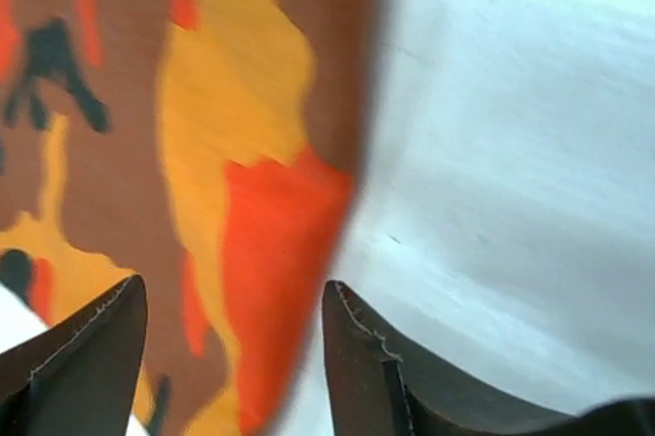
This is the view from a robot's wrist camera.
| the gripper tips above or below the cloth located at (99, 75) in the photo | below |
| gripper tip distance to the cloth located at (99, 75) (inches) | 6 |
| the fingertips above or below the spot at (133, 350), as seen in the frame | above |
